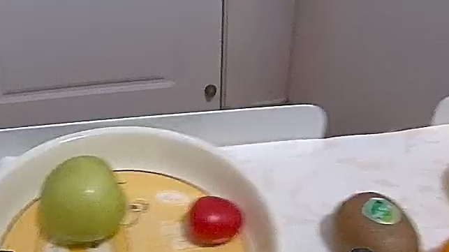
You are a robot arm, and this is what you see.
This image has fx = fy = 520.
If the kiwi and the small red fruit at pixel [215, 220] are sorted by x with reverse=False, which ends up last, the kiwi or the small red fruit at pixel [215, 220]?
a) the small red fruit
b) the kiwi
b)
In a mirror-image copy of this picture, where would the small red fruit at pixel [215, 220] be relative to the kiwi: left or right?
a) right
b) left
a)
